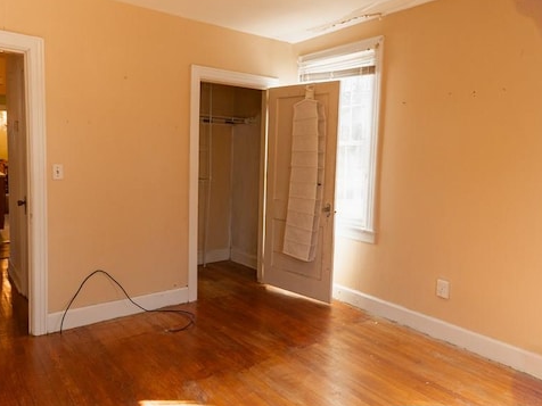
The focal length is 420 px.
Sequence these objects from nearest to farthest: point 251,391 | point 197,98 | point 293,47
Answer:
1. point 251,391
2. point 197,98
3. point 293,47

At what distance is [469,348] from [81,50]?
140 inches

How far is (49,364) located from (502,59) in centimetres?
356

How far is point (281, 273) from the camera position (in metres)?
4.18

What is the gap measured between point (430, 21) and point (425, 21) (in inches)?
1.9

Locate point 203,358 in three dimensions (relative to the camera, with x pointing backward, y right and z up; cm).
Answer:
(-280, -46, -104)

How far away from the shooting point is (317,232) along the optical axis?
3.82 metres

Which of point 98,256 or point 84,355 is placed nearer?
point 84,355

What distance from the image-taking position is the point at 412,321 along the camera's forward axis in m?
3.43

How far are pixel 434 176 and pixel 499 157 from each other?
0.47m

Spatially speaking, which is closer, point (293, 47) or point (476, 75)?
point (476, 75)

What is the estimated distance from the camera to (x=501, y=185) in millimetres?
2895

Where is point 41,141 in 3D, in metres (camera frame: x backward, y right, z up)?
(-2.85, -1.64, 0.44)

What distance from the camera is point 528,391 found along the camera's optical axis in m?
2.61

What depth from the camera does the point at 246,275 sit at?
4.72m

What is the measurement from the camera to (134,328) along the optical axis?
10.6ft

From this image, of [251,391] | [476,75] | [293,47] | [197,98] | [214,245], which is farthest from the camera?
[214,245]

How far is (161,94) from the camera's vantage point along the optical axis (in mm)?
3434

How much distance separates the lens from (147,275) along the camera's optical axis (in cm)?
355

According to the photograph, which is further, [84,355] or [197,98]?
[197,98]

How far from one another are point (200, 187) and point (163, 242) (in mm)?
1463

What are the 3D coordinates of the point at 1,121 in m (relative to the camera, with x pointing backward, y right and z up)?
(-10.33, -7.03, 2.14)

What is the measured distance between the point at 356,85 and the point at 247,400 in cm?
271
